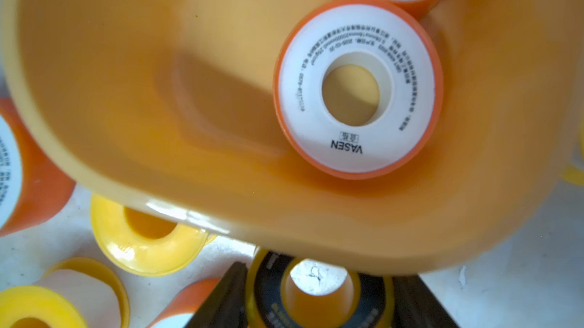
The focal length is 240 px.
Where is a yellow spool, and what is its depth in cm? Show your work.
Position in the image: (152, 246)
Edges: (92, 226), (192, 260)
Span in pixels = √((192 - 92)² + (260 - 226)²) = 106 px
True span ≈ 4.9 cm
Depth = focal length · true span / span in pixels = 240 · 4.9 / 106 = 11.1 cm
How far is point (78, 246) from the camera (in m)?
0.14
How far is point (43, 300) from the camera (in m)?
0.12
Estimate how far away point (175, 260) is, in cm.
11.2
